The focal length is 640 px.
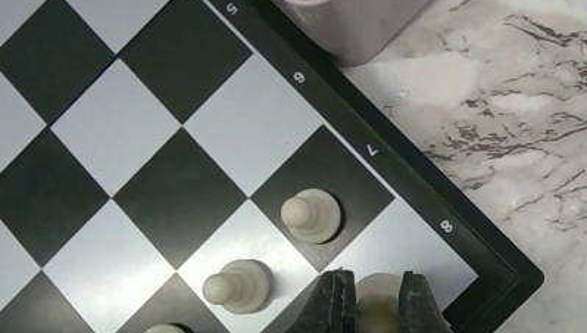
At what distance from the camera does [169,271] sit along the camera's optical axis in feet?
0.656

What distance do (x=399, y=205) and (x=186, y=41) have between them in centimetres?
8.5

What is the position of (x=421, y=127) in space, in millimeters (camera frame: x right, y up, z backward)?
(41, 12, -201)

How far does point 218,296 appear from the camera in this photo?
0.570 feet

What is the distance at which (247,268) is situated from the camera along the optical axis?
7.35 inches

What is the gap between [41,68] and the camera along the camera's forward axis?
0.732 feet

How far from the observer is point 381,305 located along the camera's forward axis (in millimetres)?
135

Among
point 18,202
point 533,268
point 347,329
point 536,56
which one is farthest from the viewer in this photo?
point 18,202

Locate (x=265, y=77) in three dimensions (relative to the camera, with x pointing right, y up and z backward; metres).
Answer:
(-0.008, 0.027, -0.201)

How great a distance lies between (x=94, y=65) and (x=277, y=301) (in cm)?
9.6

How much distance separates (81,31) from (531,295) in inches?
6.49

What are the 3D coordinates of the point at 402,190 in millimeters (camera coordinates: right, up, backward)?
(32, -7, -183)

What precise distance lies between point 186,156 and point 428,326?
11.8 cm

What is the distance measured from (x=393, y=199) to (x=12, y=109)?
0.128 m

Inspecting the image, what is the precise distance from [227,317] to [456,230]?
0.072m

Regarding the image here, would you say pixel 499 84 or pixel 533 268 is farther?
pixel 499 84

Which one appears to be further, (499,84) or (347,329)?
(499,84)

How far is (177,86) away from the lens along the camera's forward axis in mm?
209

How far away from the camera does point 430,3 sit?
0.206 metres

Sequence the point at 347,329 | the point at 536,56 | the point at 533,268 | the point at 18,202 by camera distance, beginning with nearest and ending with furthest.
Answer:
the point at 347,329, the point at 533,268, the point at 536,56, the point at 18,202

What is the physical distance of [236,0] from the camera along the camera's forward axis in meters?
0.207

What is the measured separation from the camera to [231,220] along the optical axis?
19.7cm

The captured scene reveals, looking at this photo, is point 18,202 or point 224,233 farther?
point 18,202
